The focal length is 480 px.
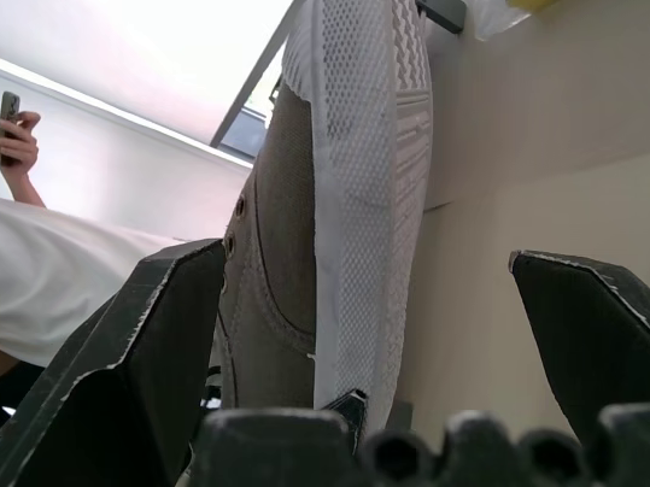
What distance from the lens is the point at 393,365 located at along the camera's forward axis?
138 millimetres

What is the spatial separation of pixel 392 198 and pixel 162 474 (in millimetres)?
80

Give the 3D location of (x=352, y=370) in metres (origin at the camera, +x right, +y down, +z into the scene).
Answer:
(0.008, 0.034, 0.128)

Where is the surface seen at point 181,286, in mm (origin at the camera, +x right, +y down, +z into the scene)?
(-23, 7, 78)

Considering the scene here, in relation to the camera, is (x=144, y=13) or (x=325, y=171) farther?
(x=144, y=13)

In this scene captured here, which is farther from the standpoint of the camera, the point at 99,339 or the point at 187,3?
the point at 187,3

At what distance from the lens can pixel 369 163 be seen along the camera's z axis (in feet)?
0.397

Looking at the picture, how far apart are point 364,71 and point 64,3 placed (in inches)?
47.20

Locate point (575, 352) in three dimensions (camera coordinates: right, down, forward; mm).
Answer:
(43, 19, 81)

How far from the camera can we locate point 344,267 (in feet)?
0.412

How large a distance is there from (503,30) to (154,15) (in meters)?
0.841

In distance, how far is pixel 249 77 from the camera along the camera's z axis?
1.118m

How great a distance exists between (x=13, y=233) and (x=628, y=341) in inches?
42.69

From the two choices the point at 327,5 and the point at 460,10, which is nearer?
the point at 327,5

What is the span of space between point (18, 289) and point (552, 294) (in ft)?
3.396

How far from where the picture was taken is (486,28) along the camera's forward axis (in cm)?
49.3

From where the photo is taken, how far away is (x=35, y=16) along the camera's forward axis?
3.626 feet

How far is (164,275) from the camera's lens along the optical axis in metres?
0.075

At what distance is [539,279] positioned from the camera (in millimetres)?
94

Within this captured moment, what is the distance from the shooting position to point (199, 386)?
0.274ft

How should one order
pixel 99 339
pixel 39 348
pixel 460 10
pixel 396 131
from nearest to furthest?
pixel 99 339, pixel 396 131, pixel 460 10, pixel 39 348

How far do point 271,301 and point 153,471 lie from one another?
8.6 cm

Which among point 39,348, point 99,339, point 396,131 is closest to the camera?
point 99,339
